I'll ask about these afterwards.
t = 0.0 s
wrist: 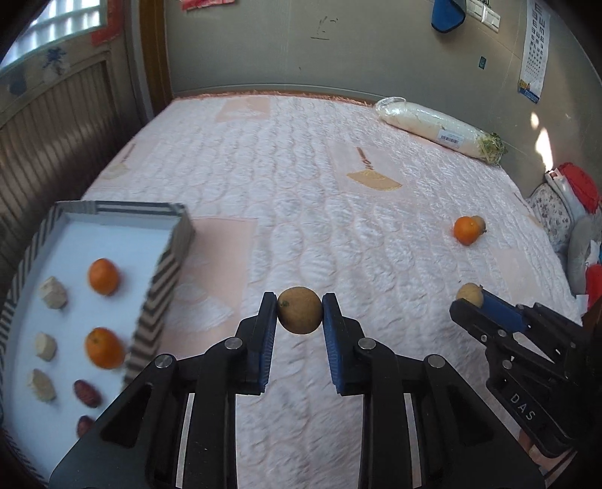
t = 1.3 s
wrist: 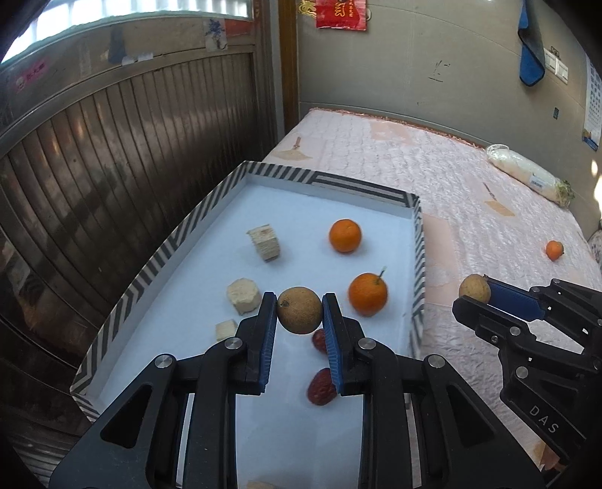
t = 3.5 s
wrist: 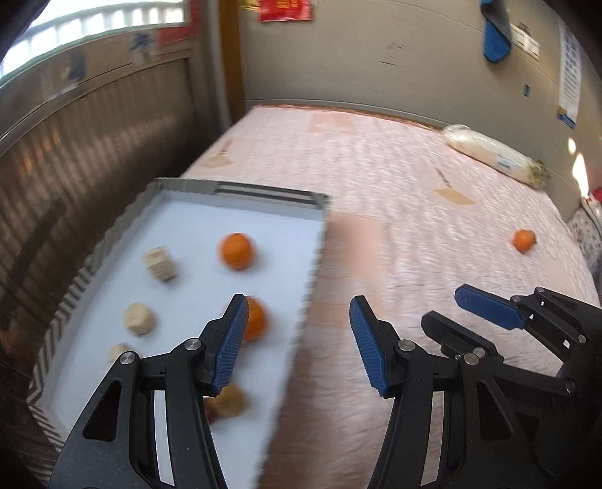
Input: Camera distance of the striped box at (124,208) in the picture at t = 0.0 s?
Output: 18.2 cm.
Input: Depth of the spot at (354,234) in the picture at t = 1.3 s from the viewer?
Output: 21.0 cm.
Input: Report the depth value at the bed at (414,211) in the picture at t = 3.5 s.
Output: 26.6 cm.
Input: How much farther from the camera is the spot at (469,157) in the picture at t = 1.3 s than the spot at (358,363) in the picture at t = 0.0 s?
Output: 35.0 cm.
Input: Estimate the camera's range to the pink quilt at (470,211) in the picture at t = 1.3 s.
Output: 27.8 cm.
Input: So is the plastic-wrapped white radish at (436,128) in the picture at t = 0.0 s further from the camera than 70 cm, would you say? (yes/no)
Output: No.
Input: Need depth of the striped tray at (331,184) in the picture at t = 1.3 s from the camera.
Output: 26.7 cm.
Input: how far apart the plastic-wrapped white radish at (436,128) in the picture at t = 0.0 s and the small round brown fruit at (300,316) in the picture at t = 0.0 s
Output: 45.7 cm.
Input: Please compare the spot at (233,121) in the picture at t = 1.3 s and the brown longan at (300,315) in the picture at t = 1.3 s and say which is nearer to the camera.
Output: The brown longan at (300,315) in the picture at t = 1.3 s.
